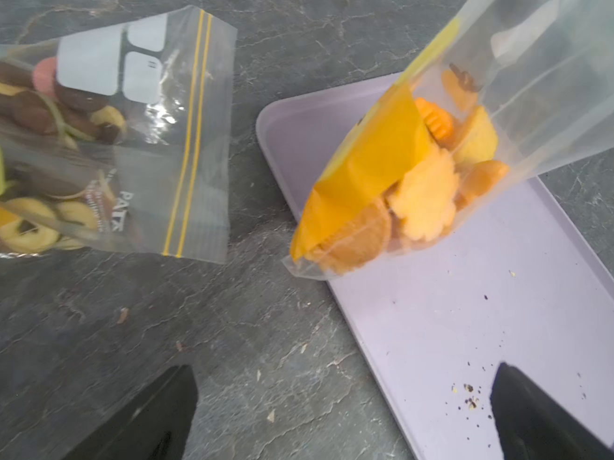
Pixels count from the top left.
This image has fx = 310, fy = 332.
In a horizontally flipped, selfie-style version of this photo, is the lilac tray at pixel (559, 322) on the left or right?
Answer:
Left
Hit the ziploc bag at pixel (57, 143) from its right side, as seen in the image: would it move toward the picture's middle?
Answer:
No
